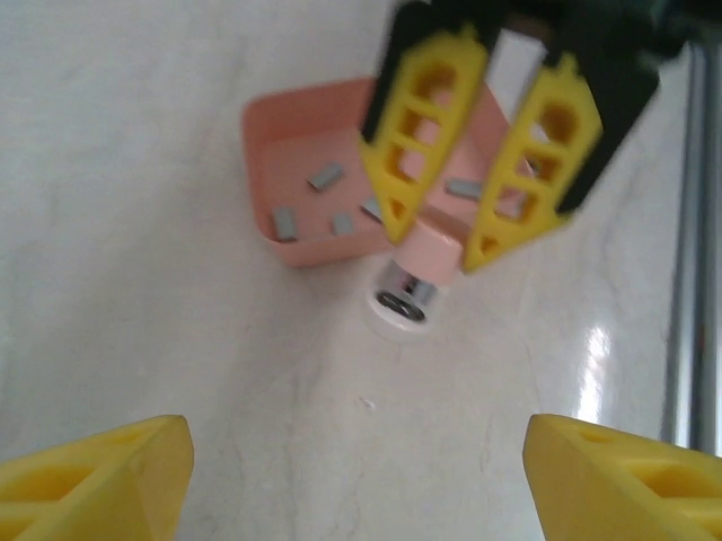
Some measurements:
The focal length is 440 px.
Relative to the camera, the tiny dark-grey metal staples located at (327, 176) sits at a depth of 33cm.
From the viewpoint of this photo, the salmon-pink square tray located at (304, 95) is 33cm away.
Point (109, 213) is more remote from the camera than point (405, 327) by 18cm.
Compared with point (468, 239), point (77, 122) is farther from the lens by 24cm.
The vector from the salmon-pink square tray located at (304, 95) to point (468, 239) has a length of 24cm.
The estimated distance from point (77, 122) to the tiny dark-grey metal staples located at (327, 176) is 23cm.
